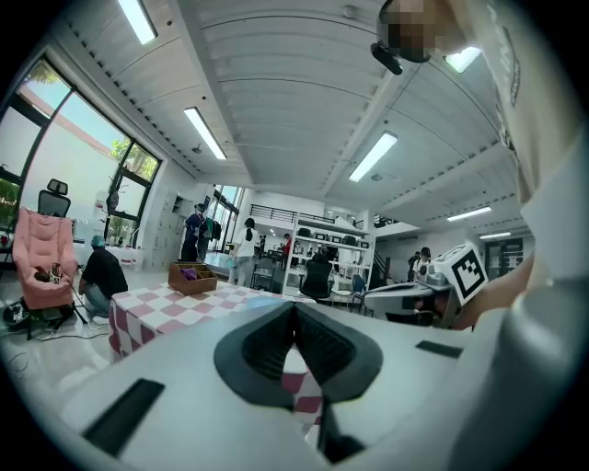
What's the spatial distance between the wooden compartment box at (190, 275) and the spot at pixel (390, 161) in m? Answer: 3.06
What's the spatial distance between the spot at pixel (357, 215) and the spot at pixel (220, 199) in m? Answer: 5.54
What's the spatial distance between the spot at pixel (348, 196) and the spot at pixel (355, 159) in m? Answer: 1.60
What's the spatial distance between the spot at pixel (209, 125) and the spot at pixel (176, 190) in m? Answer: 2.14
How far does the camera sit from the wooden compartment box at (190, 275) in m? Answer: 0.53
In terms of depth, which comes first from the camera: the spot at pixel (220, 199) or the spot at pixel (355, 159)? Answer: spot at pixel (355, 159)
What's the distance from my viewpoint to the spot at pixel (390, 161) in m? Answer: 2.03
